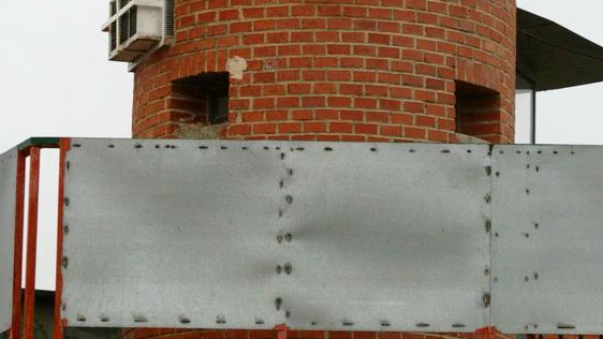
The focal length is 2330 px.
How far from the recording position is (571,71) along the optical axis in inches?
826

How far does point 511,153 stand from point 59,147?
113 inches

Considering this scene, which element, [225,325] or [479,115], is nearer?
[225,325]

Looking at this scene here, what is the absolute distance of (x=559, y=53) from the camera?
807 inches

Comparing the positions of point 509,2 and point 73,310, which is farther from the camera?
point 509,2

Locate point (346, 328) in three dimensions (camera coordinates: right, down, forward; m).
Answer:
(0.28, 1.00, 14.57)

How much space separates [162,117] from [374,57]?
68.5 inches

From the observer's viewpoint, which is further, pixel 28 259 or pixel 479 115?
pixel 479 115

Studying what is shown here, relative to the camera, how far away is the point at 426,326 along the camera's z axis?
14.7 m

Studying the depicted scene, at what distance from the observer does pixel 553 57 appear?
2061 cm

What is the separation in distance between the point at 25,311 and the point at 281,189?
178cm

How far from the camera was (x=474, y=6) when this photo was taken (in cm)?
1720

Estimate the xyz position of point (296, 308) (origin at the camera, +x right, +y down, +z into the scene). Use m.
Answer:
(-0.03, 0.87, 14.63)

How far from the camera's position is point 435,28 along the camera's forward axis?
16931 mm

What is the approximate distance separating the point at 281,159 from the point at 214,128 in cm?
258

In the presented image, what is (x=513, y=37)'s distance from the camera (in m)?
17.7

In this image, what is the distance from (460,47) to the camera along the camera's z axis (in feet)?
55.9

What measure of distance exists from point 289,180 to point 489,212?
130 centimetres

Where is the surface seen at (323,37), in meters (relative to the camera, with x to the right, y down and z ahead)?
(0.16, -0.95, 16.71)

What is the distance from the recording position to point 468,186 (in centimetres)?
1487

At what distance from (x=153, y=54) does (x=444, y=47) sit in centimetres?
223
